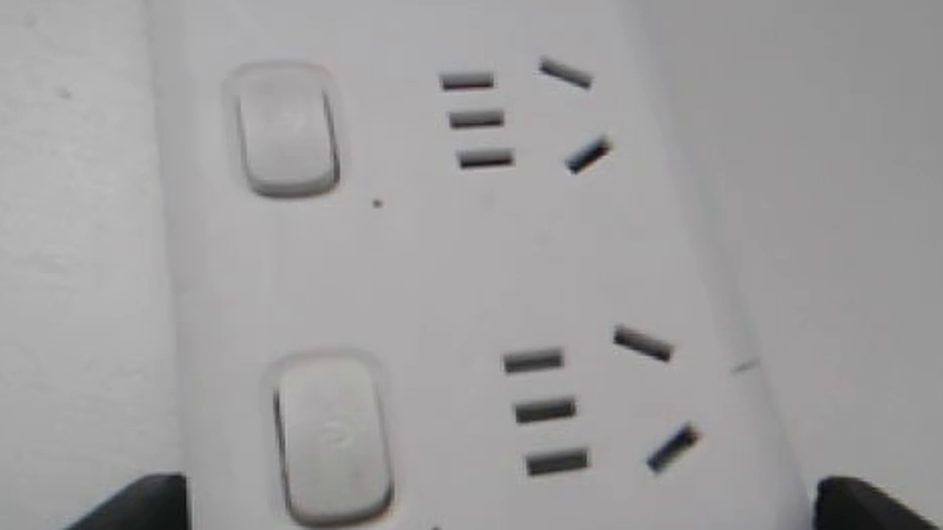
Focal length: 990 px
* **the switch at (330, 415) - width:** 1.1 centimetres
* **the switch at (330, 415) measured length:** 1.9 centimetres
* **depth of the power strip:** 11.0 centimetres
